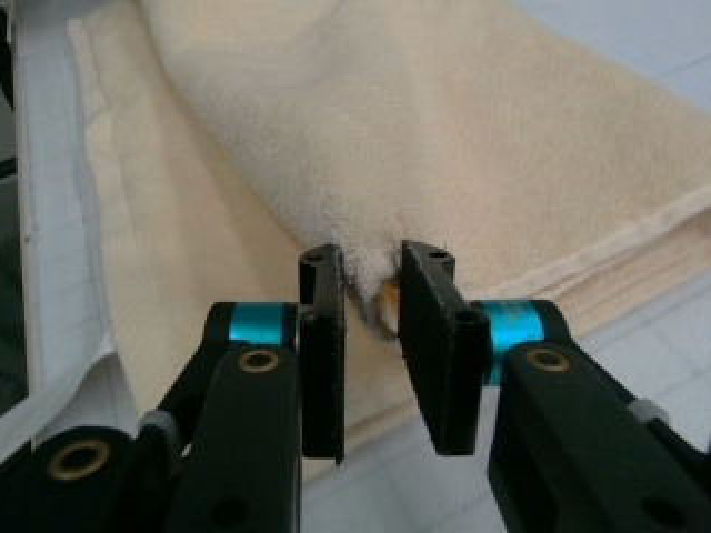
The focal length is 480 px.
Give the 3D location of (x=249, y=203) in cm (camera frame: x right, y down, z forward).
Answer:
(-4.5, -2.7, 20.2)

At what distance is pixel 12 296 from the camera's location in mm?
299

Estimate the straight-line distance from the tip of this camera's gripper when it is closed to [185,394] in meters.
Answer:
0.053

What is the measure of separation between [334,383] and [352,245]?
2.20 inches

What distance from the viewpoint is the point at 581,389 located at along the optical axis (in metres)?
0.062

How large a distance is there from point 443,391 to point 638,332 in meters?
0.108

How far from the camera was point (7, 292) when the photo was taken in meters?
0.300

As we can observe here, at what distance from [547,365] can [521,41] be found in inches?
7.54

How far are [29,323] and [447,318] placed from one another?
0.577ft

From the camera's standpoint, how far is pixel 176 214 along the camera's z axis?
0.678 feet

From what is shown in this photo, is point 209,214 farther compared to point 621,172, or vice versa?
point 209,214

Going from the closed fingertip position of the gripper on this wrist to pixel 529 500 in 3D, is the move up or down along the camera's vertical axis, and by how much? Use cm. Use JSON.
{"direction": "down", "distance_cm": 2.3}

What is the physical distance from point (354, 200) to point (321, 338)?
3.11 inches

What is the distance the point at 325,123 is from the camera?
0.582ft

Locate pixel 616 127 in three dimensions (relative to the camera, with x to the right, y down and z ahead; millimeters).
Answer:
(90, -48, 173)

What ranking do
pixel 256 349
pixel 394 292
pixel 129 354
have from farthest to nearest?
pixel 129 354
pixel 394 292
pixel 256 349

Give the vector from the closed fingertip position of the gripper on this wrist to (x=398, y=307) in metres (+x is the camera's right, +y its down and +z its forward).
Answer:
(0.009, 0.003, -0.001)

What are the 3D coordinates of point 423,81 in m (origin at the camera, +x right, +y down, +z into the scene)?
(0.028, -0.079, 0.208)

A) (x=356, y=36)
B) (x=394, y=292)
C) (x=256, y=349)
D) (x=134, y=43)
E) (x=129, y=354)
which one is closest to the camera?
(x=256, y=349)

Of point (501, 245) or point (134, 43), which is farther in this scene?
point (134, 43)

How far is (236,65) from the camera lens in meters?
0.222

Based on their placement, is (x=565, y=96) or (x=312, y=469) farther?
(x=565, y=96)

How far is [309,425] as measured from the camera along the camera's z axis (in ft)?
0.255

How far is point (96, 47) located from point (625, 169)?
12.71 inches

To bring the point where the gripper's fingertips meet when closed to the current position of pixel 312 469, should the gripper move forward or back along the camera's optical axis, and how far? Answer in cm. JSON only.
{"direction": "forward", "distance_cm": 2.6}

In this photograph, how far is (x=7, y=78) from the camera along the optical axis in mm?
390

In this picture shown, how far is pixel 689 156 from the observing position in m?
0.149
